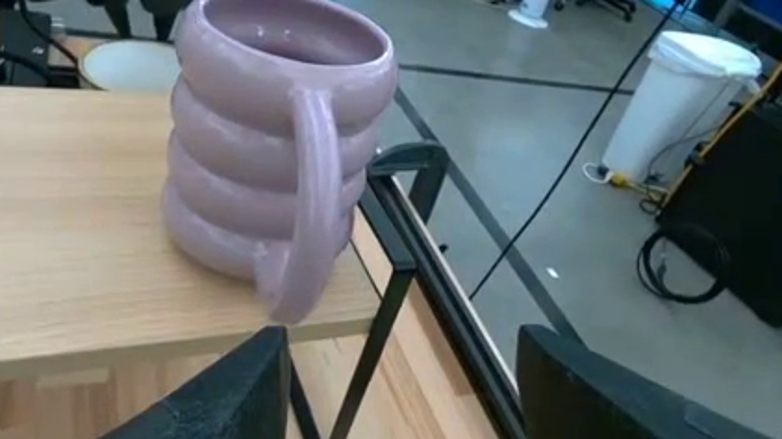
- Project the fingertip-to-ribbed lavender mug vector onto the approach axis: how long is it? Round it. Write numbers in words.
- Twelve centimetres
- Distance and direction, both horizontal and vertical, from the gripper's aim to the ribbed lavender mug? Round it. Write numbers in words.
- Left by four centimetres / up by one centimetre
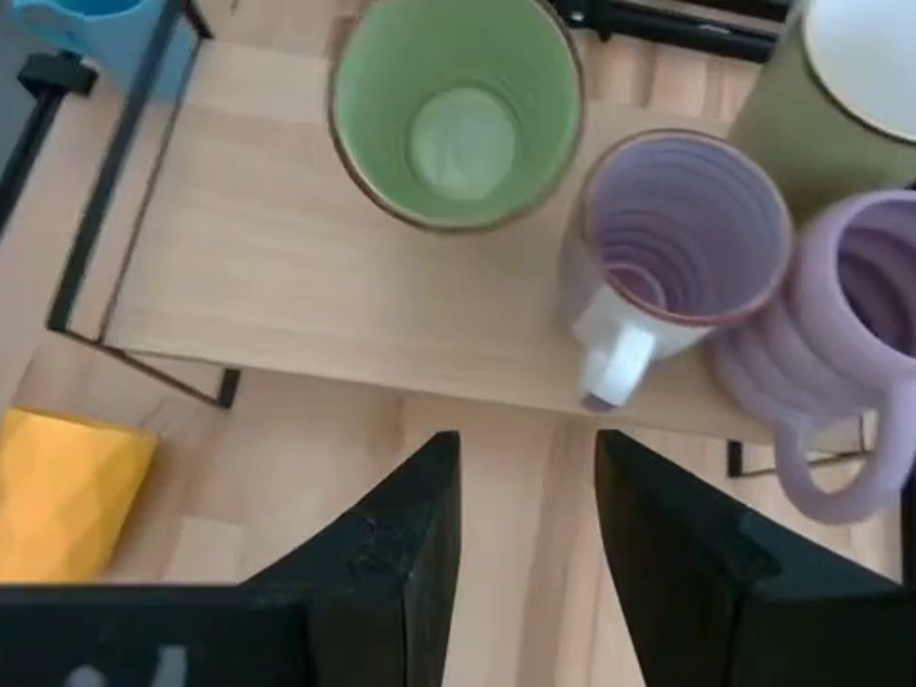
- Project the fingertip-to-white mug seen at 911,77 vector onto the approach axis: how long is it? Round it. Write numbers in words.
- Eighteen centimetres
- Distance and direction, both horizontal and vertical, from the gripper's aim to the white mug seen at 911,77? Round it. Write numbers in words.
- Right by seventeen centimetres / up by seven centimetres
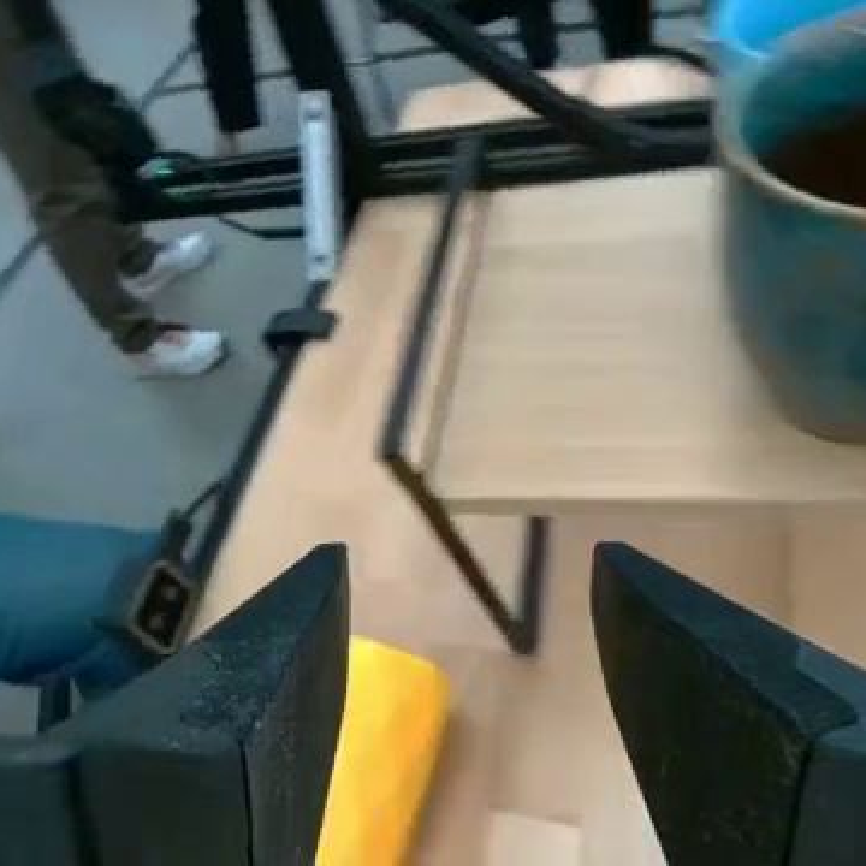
- Project the fingertip-to-yellow-orange faceted mug seen at 383,734 vector onto the approach axis: how long is it? Round it. Write numbers in words.
- Seventeen centimetres
- Distance and direction, both horizontal and vertical, from the gripper's aim to the yellow-orange faceted mug seen at 383,734? Round it. Write numbers in words.
- Left by two centimetres / down by eighteen centimetres
